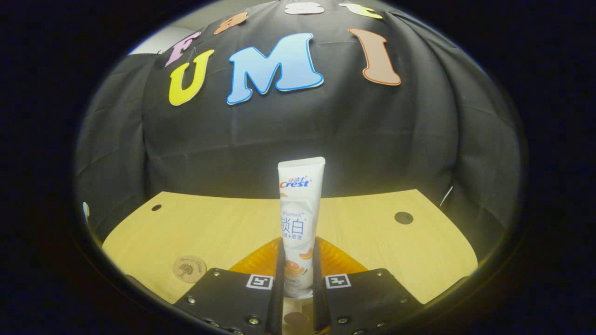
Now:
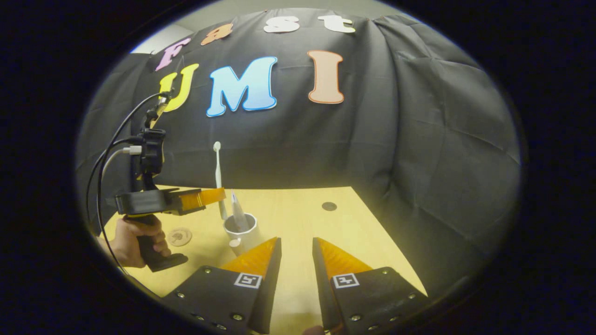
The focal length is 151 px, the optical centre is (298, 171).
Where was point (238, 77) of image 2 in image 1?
[266, 55]
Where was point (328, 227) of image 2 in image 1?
[409, 247]
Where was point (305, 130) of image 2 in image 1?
[363, 117]
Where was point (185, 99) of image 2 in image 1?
[199, 88]
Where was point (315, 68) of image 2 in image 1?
[362, 44]
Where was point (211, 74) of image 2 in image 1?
[230, 57]
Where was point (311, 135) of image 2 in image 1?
[371, 123]
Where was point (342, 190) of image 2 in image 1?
[412, 195]
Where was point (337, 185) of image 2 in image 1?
[399, 188]
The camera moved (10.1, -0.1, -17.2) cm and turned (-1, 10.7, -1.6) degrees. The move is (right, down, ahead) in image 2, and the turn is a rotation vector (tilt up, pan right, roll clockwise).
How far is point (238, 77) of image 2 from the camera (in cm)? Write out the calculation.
In image 1: (266, 55)
Lens distortion: too large to triangulate
Depth ≈ 51.0 cm
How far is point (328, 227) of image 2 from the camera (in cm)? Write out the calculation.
In image 1: (409, 247)
Lens distortion: too large to triangulate
Depth ≈ 42.4 cm
